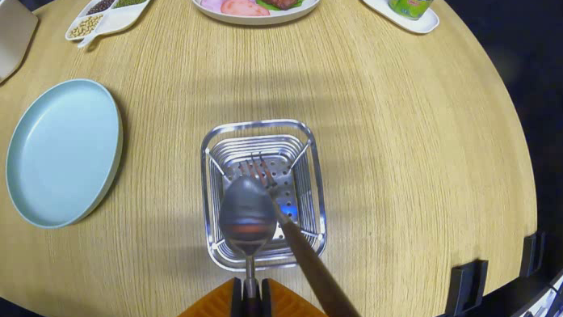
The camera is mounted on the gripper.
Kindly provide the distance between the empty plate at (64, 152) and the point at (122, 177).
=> 10.4cm
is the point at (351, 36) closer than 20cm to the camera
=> nope
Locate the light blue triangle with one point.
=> I don't see any light blue triangle in this image.
